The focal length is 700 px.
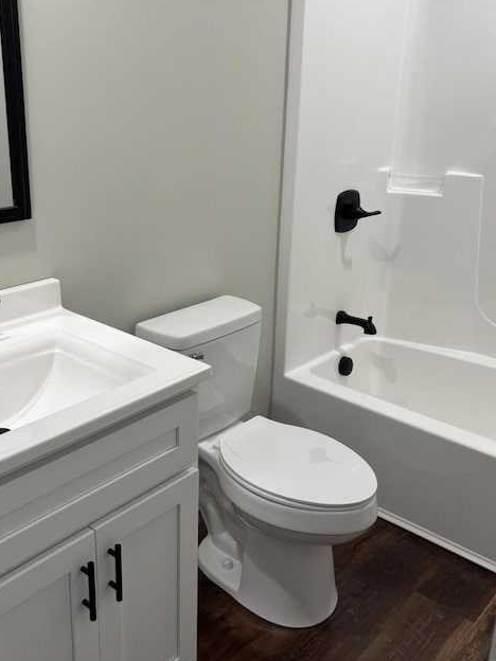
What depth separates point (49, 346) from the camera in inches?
65.6

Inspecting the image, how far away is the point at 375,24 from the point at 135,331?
1.49m

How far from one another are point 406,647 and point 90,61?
5.92ft

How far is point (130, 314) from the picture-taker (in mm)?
2062

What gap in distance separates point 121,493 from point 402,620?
1.11m

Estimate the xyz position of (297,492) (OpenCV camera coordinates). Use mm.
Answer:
(131, 429, 1891)

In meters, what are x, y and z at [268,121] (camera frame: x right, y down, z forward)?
(0.07, -0.71, 2.31)

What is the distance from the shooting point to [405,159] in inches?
114

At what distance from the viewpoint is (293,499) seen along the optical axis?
1864 millimetres

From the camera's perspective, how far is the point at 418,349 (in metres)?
2.97

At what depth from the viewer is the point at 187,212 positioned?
7.01 feet

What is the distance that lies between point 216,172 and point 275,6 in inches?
22.4

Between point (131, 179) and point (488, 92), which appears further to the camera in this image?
point (488, 92)

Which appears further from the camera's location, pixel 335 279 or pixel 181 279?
pixel 335 279

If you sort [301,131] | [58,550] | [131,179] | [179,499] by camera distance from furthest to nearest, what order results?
1. [301,131]
2. [131,179]
3. [179,499]
4. [58,550]

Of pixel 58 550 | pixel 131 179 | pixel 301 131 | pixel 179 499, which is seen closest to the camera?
pixel 58 550

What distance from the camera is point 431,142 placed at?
281cm

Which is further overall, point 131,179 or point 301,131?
point 301,131

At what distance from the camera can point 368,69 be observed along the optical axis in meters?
2.59

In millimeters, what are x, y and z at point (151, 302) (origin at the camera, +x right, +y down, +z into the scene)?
(-296, -86, 2114)

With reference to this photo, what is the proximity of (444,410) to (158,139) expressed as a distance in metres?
1.66

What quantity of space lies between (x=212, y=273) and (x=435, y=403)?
1198mm

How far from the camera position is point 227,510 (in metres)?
2.12
